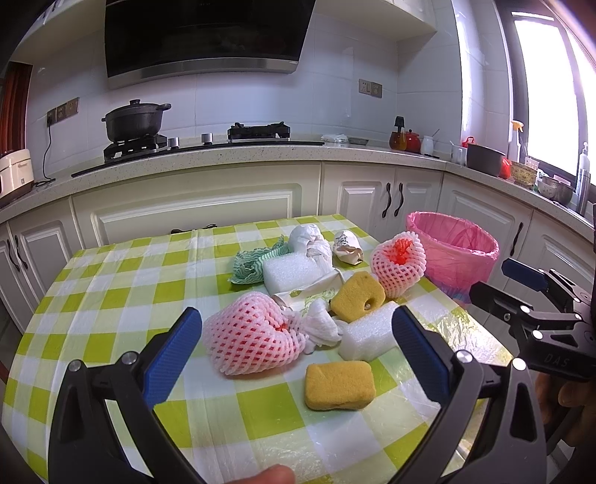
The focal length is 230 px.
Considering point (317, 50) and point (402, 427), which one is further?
point (317, 50)

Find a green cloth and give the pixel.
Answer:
(250, 261)

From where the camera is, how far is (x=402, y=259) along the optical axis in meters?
0.318

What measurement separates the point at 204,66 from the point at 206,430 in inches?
46.06

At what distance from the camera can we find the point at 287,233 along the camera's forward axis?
1.809ft

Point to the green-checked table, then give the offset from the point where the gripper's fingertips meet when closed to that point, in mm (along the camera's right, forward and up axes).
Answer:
(111,290), offset (-344, 189, -50)

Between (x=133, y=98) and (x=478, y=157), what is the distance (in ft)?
5.031

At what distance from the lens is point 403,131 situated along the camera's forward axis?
1002 millimetres

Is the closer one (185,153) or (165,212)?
(185,153)

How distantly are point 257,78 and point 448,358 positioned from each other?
4.016ft

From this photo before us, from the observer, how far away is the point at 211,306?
31.8cm

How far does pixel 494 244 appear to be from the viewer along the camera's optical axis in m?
0.374

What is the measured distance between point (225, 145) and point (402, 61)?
1363mm

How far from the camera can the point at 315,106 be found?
41.78 inches

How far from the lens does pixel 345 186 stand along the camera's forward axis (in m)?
0.688

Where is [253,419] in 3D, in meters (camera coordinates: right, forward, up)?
(-0.042, 0.175, -0.171)

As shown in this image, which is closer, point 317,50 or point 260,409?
point 260,409

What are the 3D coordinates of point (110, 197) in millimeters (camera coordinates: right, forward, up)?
(-486, 443, 125)

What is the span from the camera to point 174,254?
1.463ft
